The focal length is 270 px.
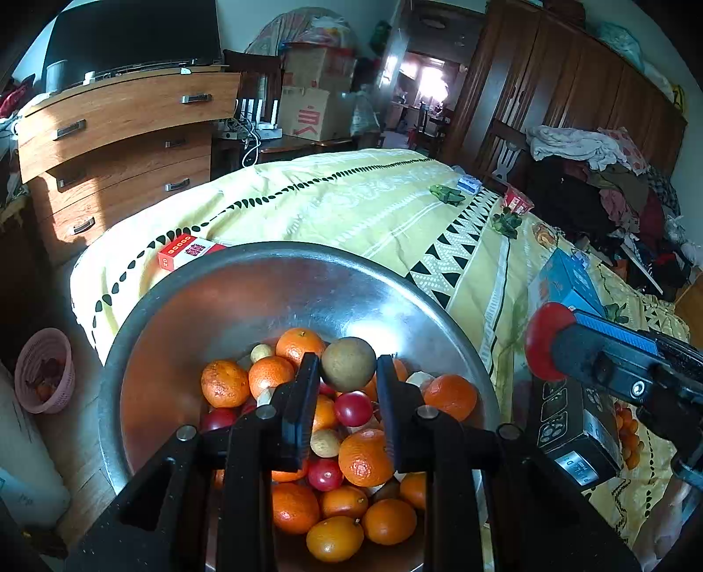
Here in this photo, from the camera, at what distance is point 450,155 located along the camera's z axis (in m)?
1.85

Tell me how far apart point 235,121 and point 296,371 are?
1297 mm

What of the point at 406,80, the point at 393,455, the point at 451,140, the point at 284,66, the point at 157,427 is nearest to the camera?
the point at 393,455

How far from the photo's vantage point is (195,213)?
0.37 m

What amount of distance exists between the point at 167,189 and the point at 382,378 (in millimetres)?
1134

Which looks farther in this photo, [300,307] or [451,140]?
[451,140]

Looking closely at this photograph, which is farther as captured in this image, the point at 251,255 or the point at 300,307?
the point at 300,307

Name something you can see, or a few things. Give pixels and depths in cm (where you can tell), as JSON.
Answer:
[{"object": "red fruit", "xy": [543, 341]}, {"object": "brown-green round fruit", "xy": [348, 363], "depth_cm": 11.1}]

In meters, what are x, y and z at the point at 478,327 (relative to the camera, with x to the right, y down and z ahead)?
(0.186, 0.050, 0.361)

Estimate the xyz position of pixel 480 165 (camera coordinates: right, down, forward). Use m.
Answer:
(1.001, -0.979, 1.736)

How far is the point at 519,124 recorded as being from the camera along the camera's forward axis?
4.681 feet

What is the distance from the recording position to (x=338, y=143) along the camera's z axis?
1.56 metres

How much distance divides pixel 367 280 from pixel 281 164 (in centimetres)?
50.0

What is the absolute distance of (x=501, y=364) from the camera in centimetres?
31.6

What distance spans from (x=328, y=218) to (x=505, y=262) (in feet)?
1.43

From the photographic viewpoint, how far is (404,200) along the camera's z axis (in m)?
0.64

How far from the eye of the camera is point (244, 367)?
22.1 cm

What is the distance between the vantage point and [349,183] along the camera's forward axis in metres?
0.63
